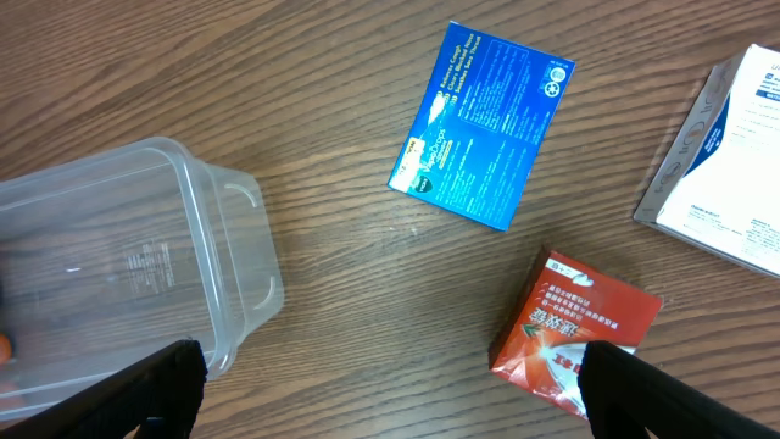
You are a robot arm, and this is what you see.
Query: Planning a pinch grasp: is the blue box near (x=496, y=85) narrower than the 17 cm finger gap? Write 1 for yes and 0 for no.
Result: 1
Query: Measure longest side of the blue box near (x=496, y=85). Use a full sentence.
Result: The longest visible dimension of the blue box near (x=496, y=85) is 11.0 cm.
